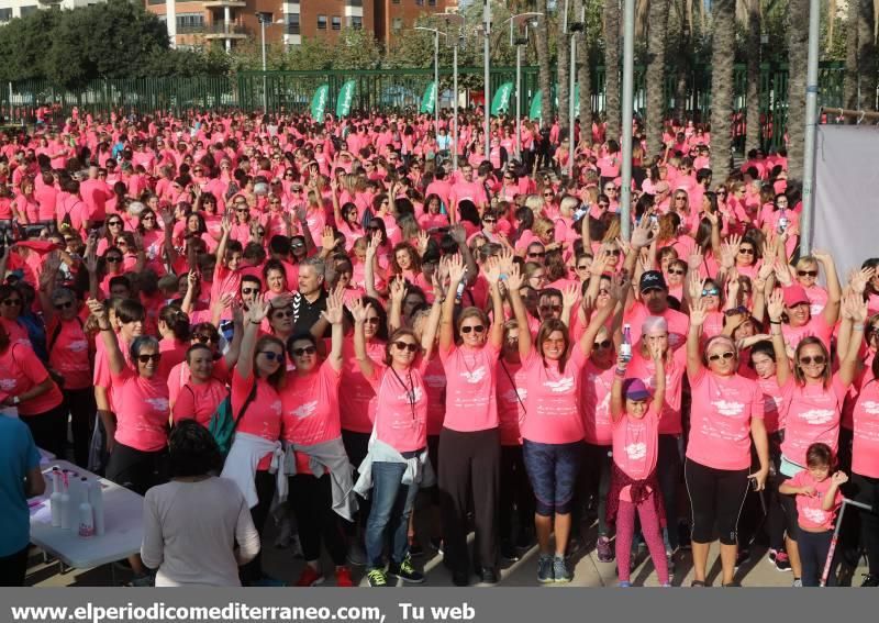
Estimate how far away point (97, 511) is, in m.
6.457
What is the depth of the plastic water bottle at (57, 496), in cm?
655.9
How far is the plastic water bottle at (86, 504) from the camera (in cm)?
644.5
